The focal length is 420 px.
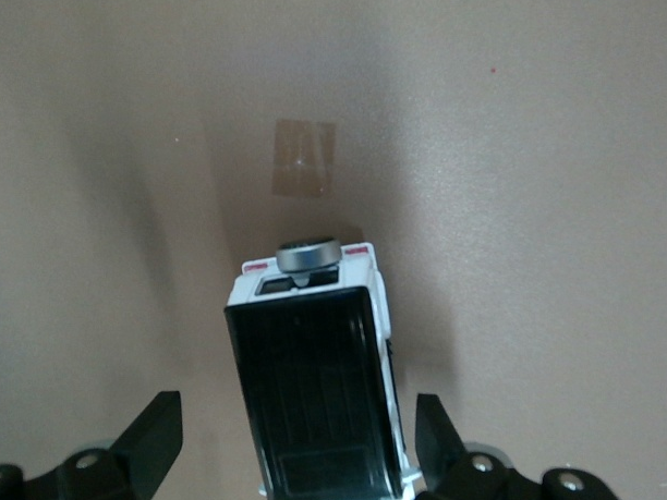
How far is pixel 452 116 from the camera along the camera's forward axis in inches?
6.31

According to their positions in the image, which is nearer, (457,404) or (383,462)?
(383,462)

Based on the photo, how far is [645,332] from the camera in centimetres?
17.0

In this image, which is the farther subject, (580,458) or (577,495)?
(580,458)

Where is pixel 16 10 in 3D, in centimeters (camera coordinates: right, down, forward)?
(-12.2, -9.2, 16.1)

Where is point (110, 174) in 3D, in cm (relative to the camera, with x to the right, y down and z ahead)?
(-9.0, -3.0, 16.9)

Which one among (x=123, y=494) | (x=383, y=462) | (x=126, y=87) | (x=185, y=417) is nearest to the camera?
(x=123, y=494)

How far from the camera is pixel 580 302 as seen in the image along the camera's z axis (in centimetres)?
16.9

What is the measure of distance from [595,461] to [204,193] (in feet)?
0.657

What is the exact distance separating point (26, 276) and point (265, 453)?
0.132 meters

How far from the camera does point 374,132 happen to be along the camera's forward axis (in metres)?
0.162

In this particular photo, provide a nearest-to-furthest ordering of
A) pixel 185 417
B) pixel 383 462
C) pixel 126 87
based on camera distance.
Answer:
1. pixel 383 462
2. pixel 126 87
3. pixel 185 417

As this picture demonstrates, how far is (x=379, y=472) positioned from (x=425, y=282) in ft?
0.242

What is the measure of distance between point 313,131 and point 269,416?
0.340 ft

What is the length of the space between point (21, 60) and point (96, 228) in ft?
0.231

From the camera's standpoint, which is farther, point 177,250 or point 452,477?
point 177,250

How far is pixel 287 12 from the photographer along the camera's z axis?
0.157 meters

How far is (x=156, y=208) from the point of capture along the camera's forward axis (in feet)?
0.560

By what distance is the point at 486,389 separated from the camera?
177 millimetres

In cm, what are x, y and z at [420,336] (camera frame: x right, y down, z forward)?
(3.6, 3.6, 17.4)

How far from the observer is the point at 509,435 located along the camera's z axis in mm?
179

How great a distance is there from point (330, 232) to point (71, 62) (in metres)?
0.121

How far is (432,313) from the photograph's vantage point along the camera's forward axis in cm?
17.3
